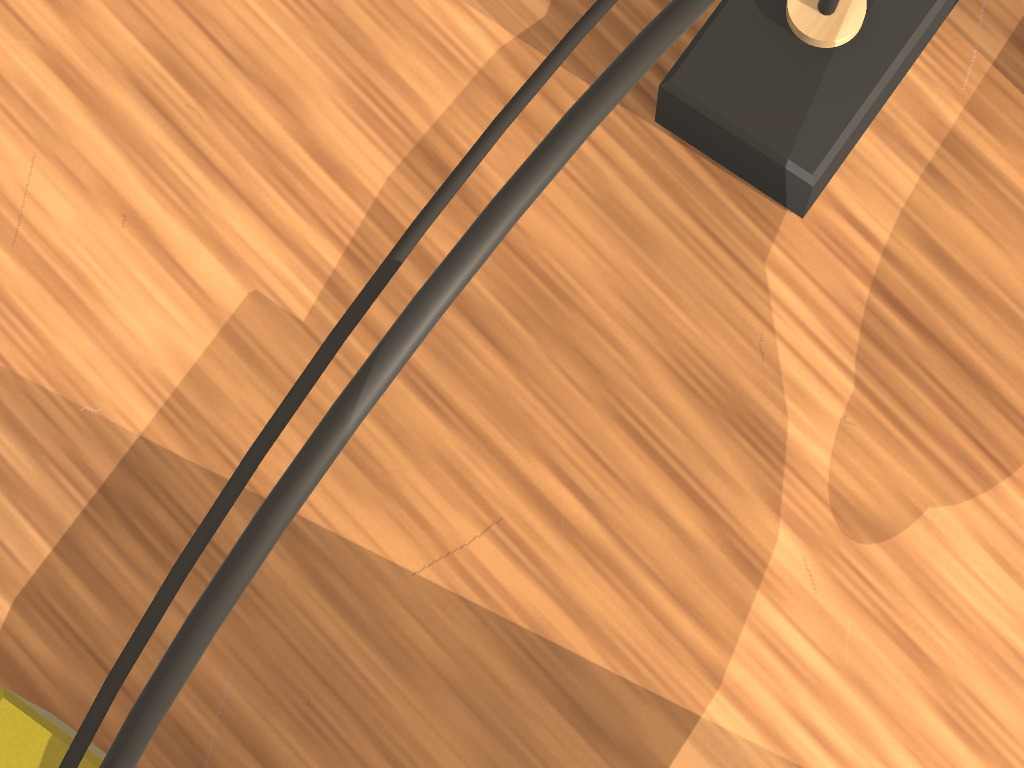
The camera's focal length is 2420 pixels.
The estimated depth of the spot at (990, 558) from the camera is 678 millimeters.
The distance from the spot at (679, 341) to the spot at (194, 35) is 171 millimeters.
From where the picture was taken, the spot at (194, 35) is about 719 millimeters away.
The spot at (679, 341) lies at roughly 695 millimeters from the camera.
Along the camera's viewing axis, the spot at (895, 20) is 682 millimeters out.
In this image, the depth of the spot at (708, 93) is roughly 677 millimeters.
